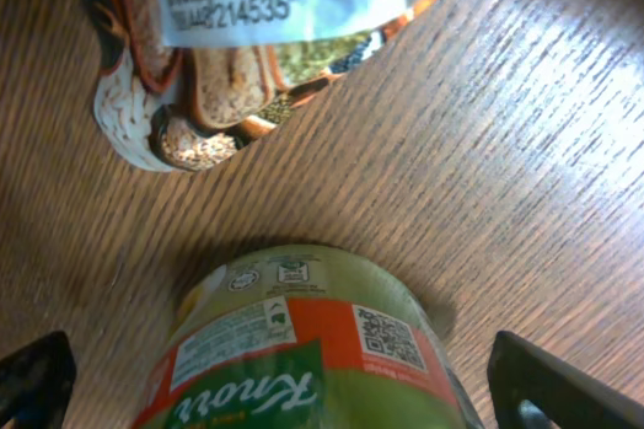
Would you say the knorr can at 306,349 is less than 67 mm from the gripper's fingertips? Reply YES or NO.
YES
